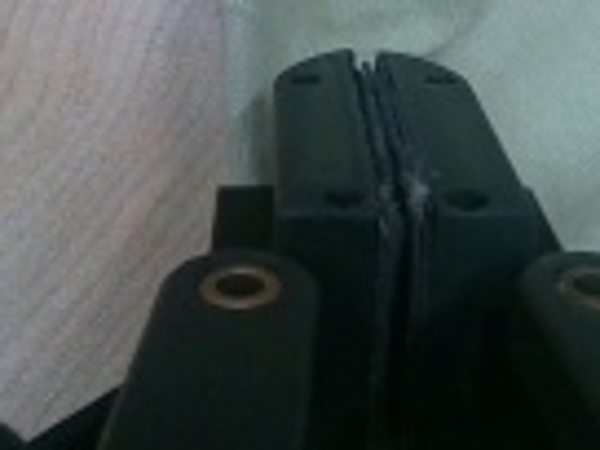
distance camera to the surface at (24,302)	11 cm
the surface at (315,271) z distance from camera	8 cm
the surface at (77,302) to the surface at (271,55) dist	4 cm
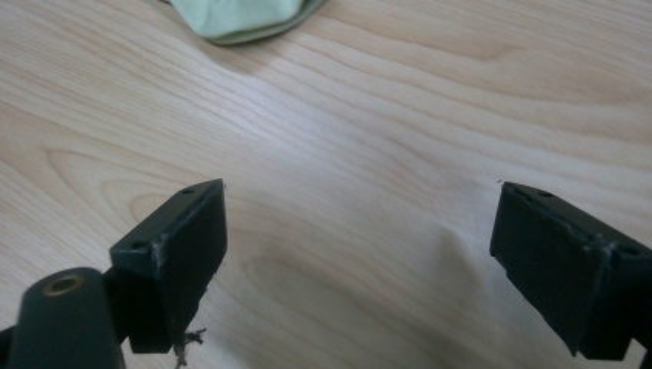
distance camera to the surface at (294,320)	11 cm
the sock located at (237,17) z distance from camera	14 cm
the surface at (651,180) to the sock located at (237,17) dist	17 cm
